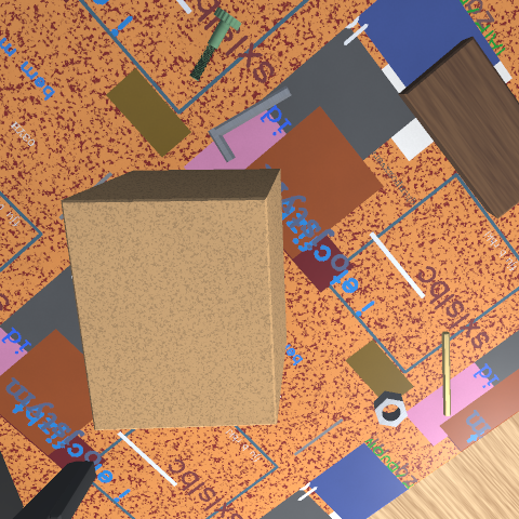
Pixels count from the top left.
What is the forward (approach-axis) distance from the jaw tips to the box at (x=181, y=296)? [inches] Return JSON.
=> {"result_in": 3.1}
What is the forward (approach-axis) distance from the jaw tips to the hex key? [inches] Return JSON.
=> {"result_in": 6.4}
What is the forward (approach-axis) distance from the jaw tips to the bolt? [inches] Return JSON.
=> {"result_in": 6.3}
What is the forward (approach-axis) distance from the jaw tips to the nut? [inches] Return JSON.
=> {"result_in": 6.0}
What is the forward (approach-axis) distance from the jaw tips to the driver bit? [inches] Return JSON.
=> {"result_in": 6.2}
What is the forward (approach-axis) distance from the jaw tips to the block at (x=481, y=128)? [inches] Return JSON.
=> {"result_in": 6.0}
